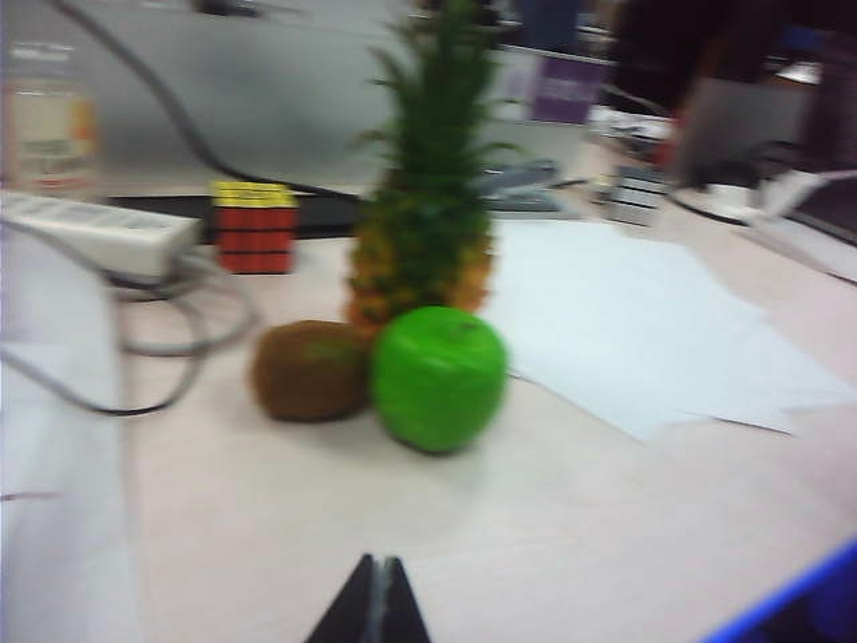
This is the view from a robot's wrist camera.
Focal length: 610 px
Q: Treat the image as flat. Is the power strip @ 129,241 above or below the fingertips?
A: above
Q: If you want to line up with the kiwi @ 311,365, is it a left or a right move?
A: left
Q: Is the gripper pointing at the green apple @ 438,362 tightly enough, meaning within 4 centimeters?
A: no
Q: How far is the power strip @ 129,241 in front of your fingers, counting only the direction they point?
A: around 32.6 centimeters
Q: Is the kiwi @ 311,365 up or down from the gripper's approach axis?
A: down
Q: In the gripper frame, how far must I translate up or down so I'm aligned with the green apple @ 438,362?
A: down 9.1 centimeters
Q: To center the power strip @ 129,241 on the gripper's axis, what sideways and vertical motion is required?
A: left 20.7 centimeters / down 7.4 centimeters
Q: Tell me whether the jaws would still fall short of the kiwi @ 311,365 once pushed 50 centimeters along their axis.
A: no
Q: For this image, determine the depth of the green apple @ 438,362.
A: around 31.5 centimeters
